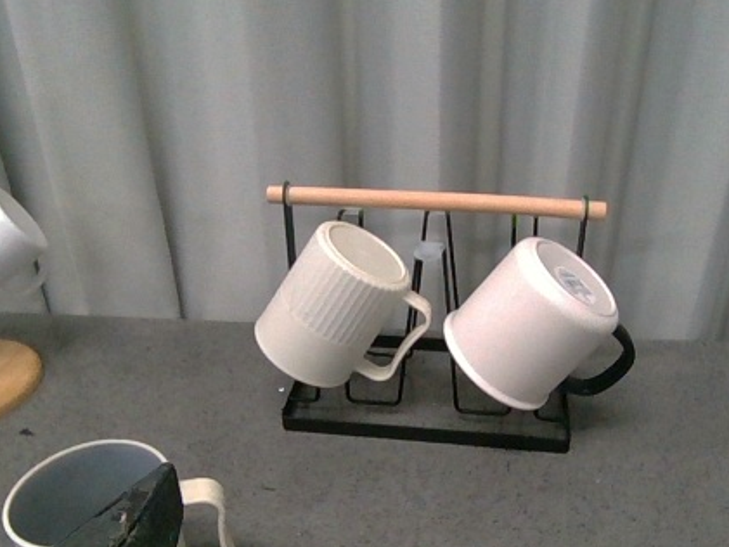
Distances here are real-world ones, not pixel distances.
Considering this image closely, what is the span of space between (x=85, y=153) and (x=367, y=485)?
0.39 m

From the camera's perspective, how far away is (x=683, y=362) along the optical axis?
2.046 ft

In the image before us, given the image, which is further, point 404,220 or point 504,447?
point 404,220

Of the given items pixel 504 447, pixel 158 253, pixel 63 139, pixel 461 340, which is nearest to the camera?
pixel 461 340

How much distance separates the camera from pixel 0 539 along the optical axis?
456 millimetres

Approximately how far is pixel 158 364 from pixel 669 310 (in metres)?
0.49

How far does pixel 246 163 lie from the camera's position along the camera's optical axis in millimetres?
636

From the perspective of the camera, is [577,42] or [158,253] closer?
[577,42]

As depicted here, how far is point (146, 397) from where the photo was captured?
596 mm

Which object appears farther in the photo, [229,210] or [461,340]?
[229,210]

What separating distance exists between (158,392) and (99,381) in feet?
0.20

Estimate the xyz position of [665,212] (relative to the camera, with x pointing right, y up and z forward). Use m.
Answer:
(0.280, 0.057, 0.631)

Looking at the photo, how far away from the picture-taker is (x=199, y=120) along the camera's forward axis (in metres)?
0.63

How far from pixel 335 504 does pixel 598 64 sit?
0.41 m

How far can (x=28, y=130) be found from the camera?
660 mm

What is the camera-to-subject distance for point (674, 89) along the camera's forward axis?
0.59 meters

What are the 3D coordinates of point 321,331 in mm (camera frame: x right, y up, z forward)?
(-29, -41, 477)

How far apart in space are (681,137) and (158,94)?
1.521 feet

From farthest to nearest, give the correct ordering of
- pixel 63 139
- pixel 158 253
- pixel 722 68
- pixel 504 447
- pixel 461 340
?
pixel 158 253 > pixel 63 139 > pixel 722 68 > pixel 504 447 > pixel 461 340

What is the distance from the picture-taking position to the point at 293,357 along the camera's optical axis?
48.9 centimetres

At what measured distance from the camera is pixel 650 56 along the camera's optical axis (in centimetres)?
59.3

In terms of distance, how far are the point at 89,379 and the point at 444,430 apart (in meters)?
0.32

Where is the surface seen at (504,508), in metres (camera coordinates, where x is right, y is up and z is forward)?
(0.098, -0.164, 0.465)
